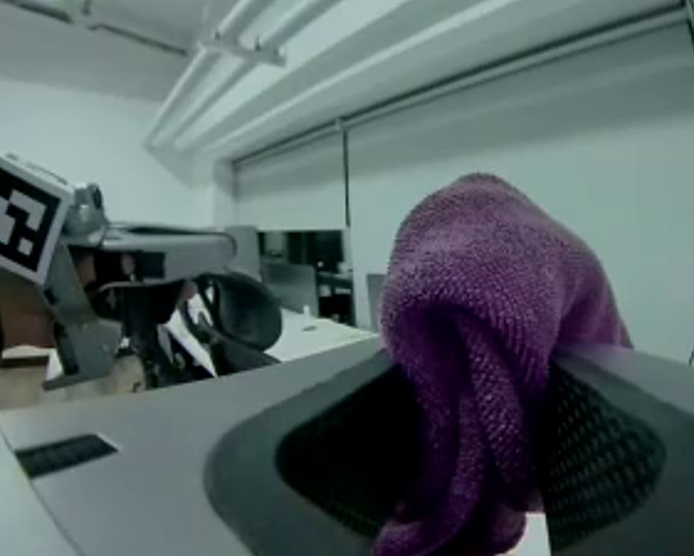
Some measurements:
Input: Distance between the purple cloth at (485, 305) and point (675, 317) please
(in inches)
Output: Approximately 47.0 inches
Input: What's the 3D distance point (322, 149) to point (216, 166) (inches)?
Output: Approximately 55.9 inches
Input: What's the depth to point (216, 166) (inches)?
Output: Approximately 125.2 inches
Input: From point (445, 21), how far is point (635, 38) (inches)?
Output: Approximately 27.0 inches
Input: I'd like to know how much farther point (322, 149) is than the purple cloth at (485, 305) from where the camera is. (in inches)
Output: Approximately 81.5 inches
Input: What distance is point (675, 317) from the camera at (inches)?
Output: Approximately 33.7 inches
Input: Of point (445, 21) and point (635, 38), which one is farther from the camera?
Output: Point (445, 21)
